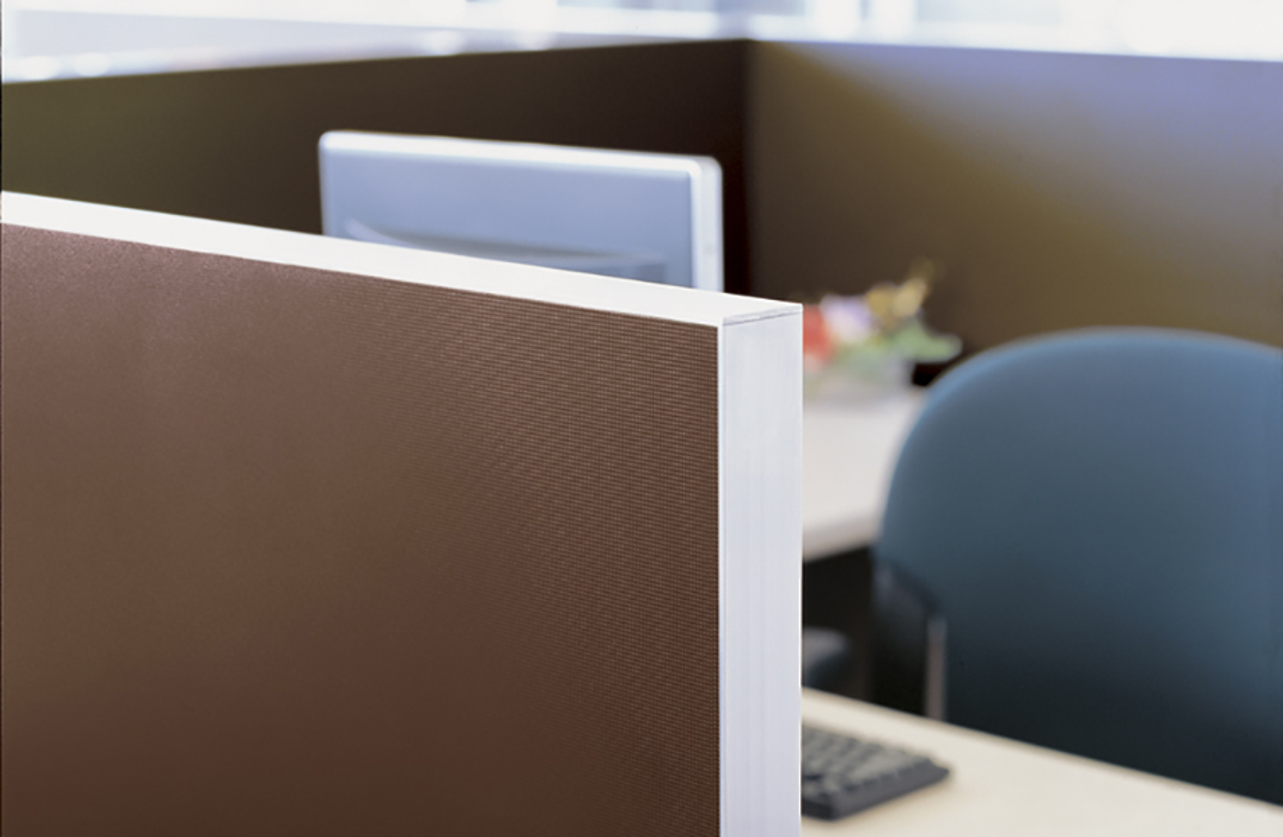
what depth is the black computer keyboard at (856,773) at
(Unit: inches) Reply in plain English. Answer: The estimated depth of the black computer keyboard at (856,773) from the camera is 83.2 in.
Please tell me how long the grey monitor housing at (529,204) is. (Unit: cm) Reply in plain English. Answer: Based on the photo, the length of the grey monitor housing at (529,204) is estimated at 36.3 cm.
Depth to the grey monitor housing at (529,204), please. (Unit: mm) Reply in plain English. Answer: In this image, the depth of the grey monitor housing at (529,204) is roughly 2145 mm.
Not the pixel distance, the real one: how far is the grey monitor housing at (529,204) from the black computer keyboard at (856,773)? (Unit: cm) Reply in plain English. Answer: In the real scene, the grey monitor housing at (529,204) and the black computer keyboard at (856,773) are separated by 59.3 cm, point to point.
